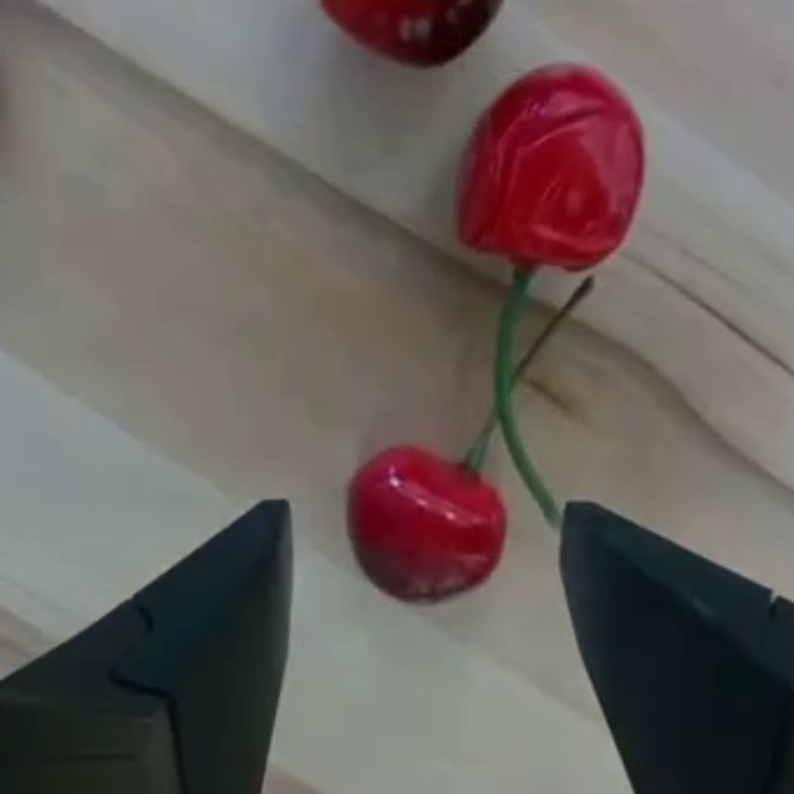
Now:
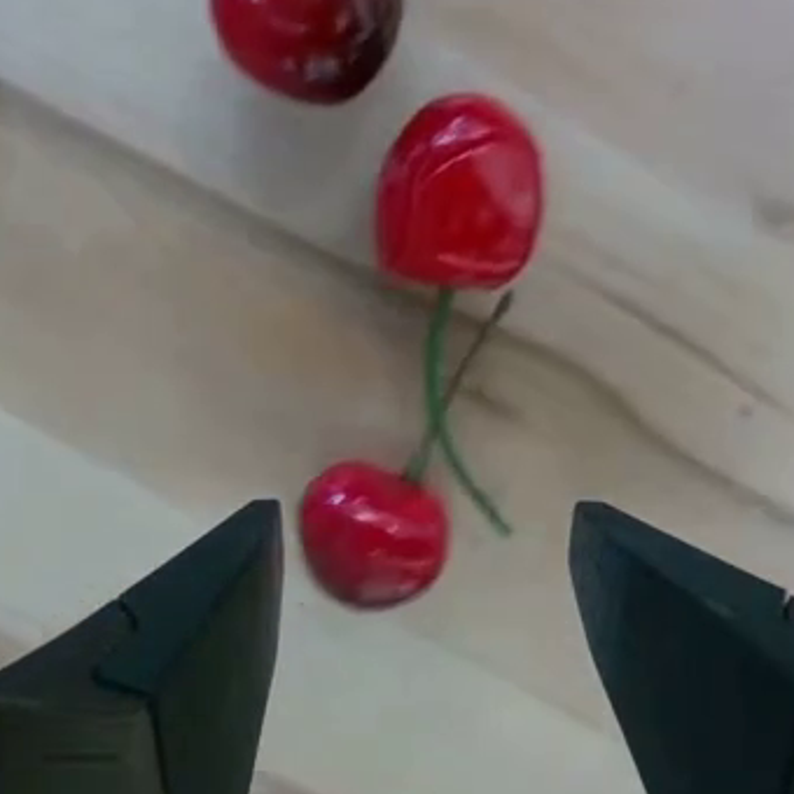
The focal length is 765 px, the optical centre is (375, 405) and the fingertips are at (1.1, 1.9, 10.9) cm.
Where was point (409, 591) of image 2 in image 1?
[462, 584]
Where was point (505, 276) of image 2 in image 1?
[596, 257]
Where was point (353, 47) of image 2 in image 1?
[455, 9]
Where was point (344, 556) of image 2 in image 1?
[397, 545]
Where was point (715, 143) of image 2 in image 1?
out of view
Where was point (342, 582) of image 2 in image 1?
[393, 572]
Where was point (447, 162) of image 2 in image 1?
[548, 134]
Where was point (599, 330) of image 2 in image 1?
[669, 324]
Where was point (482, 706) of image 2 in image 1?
[518, 711]
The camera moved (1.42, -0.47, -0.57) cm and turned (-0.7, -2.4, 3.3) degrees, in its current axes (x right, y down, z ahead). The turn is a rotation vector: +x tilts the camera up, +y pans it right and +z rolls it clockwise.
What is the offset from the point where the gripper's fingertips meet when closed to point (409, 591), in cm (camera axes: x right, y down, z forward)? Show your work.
Match in image 1: (462, 584)
Lens distortion: small
With the camera's turn undone = (462, 584) rotated by (0.7, 2.4, -3.3) degrees = (504, 569)
Disparity in x = 504 − 409 = 95 px
Pixels from centre = 504 − 375 = 129 px
Depth = (focal length × move right − pixels from centre × move ahead) / disparity = (765 × 1.42 − 129 × (-0.57)) / 95 = (1086.3 − (-73.53)) / 95 = 1159.83 / 95 = 12.2 cm
Right of the camera = (x − centre x) × depth / focal length = (409 − 375) × 12.2 / 765 = 0.5 cm
Down from the camera = (y − centre y) × depth / focal length = (591 − 405) × 12.2 / 765 = 3.0 cm
From the fingertips = (right, down, depth) − fingertips = (0.5, 3.0, 12.2) − (1.1, 1.9, 10.9) = (-0.6, 1.1, 1.3) cm
Between the fingers? maybe
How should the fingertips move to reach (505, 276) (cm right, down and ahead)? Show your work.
Match in image 1: (596, 257)
Lens distortion: small
With the camera's turn undone = (596, 257) rotated by (0.7, 2.4, -3.3) degrees = (622, 232)
Disparity in x = 622 − 505 = 117 px
Pixels from centre = 622 − 375 = 247 px
Depth = (focal length × move right − pixels from centre × move ahead) / disparity = (765 × 1.42 − 247 × (-0.57)) / 117 = (1086.3 − (-140.79)) / 117 = 1227.09 / 117 = 10.5 cm
Right of the camera = (x − centre x) × depth / focal length = (505 − 375) × 10.5 / 765 = 1.8 cm
Down from the camera = (y − centre y) × depth / focal length = (276 − 405) × 10.5 / 765 = -1.8 cm
From the fingertips = (right, down, depth) − fingertips = (1.8, -1.8, 10.5) − (1.1, 1.9, 10.9) = (0.7, -3.7, -0.4) cm
Between the fingers? no
